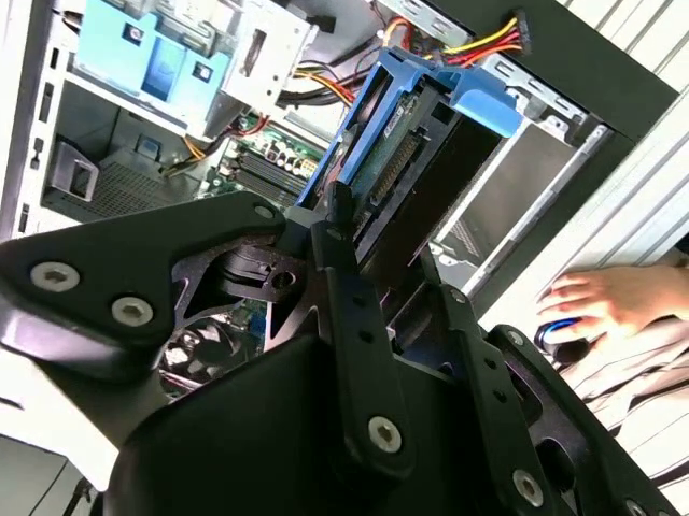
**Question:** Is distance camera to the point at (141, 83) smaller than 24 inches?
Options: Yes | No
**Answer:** Yes

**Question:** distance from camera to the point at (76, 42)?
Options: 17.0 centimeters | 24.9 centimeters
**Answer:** 24.9 centimeters

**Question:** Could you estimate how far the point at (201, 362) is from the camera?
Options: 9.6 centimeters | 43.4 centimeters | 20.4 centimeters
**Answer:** 43.4 centimeters

